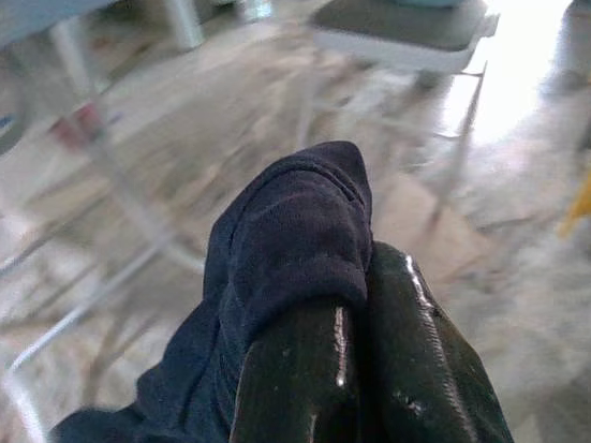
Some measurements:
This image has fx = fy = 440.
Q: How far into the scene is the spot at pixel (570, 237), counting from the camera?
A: About 38.6 in.
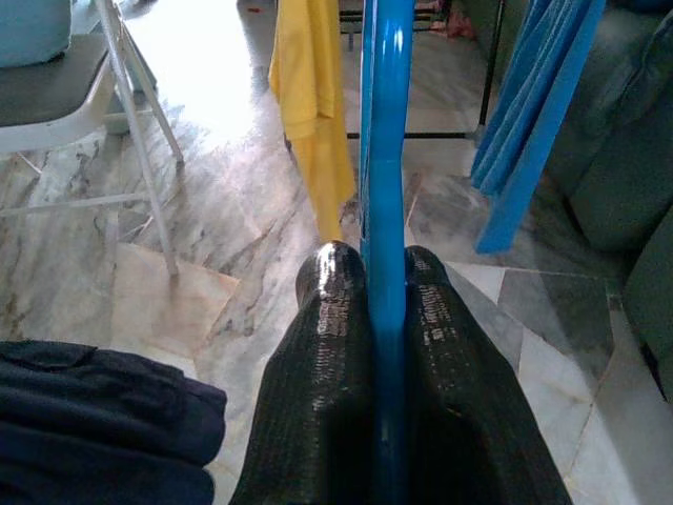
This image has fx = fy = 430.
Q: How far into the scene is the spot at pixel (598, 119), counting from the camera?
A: About 31.6 in.
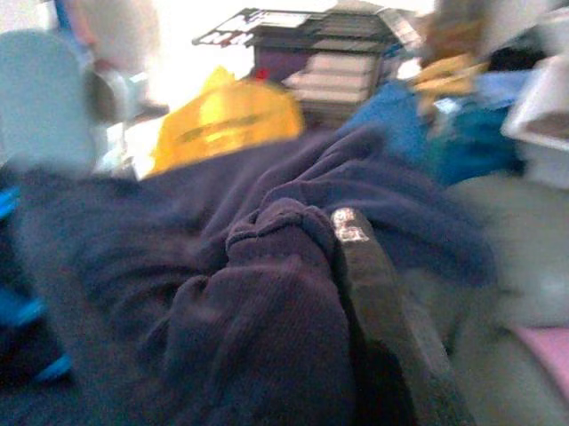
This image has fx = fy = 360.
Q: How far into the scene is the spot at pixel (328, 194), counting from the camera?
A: About 4.5 in.
